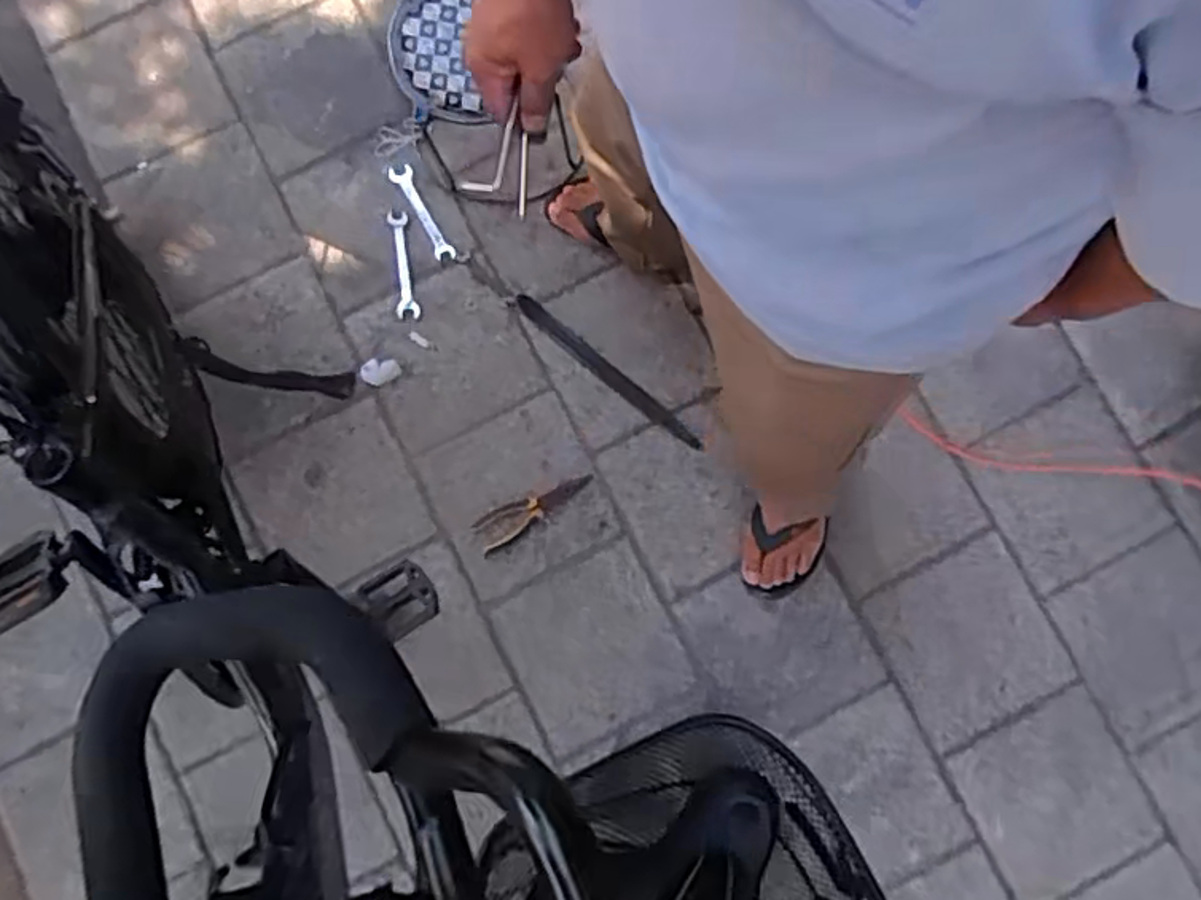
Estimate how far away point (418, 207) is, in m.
1.434
